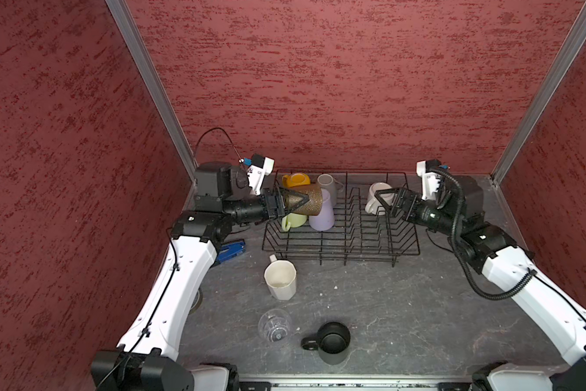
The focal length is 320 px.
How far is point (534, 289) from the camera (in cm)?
48.3
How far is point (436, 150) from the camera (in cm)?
118.2
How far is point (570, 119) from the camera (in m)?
0.908
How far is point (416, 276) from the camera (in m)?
0.969
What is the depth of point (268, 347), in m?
0.831
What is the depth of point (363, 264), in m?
0.996
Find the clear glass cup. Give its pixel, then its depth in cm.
(275, 325), 86.2 cm
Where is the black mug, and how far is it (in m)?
(332, 341), 0.834 m
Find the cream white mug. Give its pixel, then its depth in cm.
(280, 275), 90.2 cm
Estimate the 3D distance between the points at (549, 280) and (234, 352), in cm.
73.4
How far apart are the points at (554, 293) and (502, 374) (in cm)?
24.8
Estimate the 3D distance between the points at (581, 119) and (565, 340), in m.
0.695
